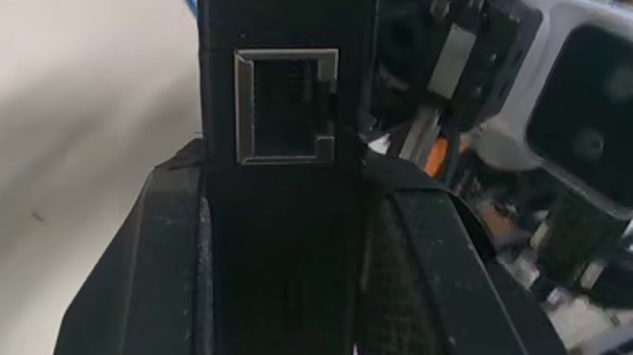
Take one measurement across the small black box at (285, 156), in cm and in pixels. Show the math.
Real span ≈ 2.0 cm
Endpoints: (207, 156), (362, 156)
Span in pixels = 362 − 207 = 155 px
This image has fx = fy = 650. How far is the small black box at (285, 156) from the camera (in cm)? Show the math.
Depth = focal length × real span ÷ span in pixels = 650 × 2.0 ÷ 155 = 8.4 cm
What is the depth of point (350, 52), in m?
0.08
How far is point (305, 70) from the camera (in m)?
0.08
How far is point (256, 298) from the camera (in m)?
0.09
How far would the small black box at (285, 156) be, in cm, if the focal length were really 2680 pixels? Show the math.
Depth = focal length × real span ÷ span in pixels = 2680 × 2.0 ÷ 155 = 34.6 cm
